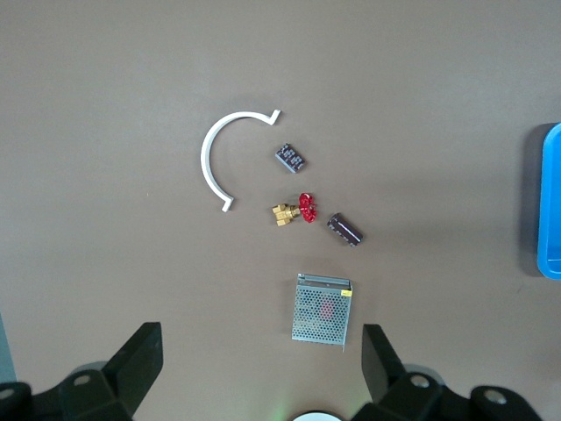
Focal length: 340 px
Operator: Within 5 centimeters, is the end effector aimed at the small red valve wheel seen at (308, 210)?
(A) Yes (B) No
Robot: (B) No
